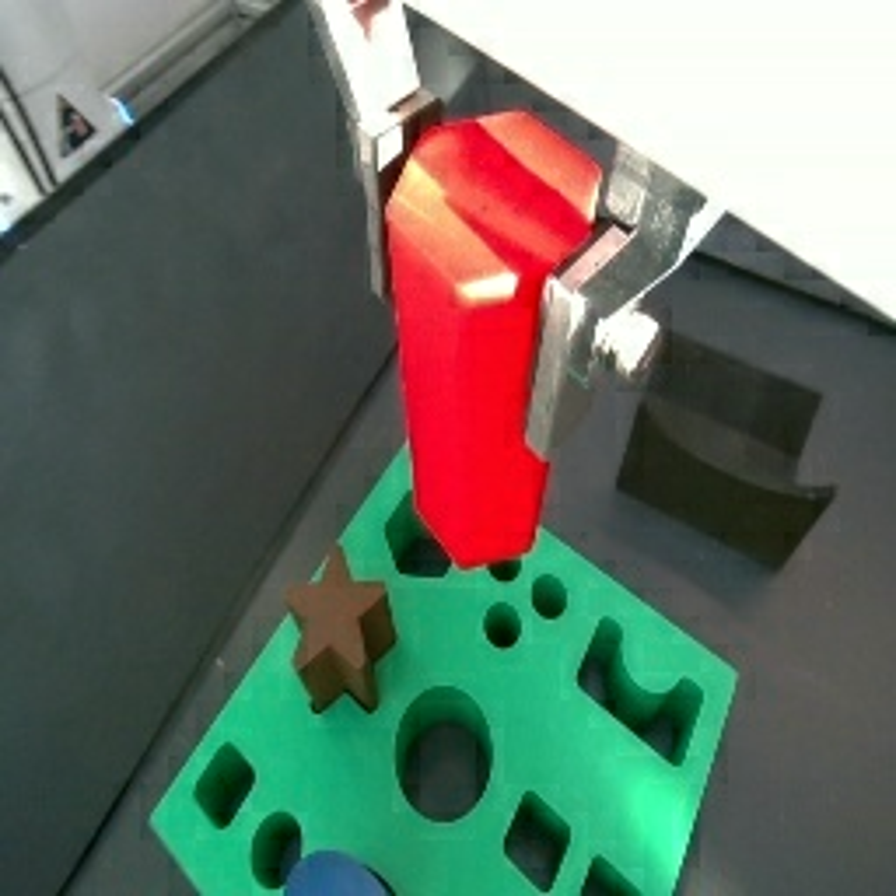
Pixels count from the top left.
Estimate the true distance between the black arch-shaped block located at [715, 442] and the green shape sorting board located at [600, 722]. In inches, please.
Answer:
8.5 inches.
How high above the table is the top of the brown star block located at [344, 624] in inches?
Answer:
4.0 inches.
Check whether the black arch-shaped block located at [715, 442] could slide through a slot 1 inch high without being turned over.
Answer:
No.
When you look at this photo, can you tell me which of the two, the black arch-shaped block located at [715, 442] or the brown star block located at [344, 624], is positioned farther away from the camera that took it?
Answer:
The black arch-shaped block.
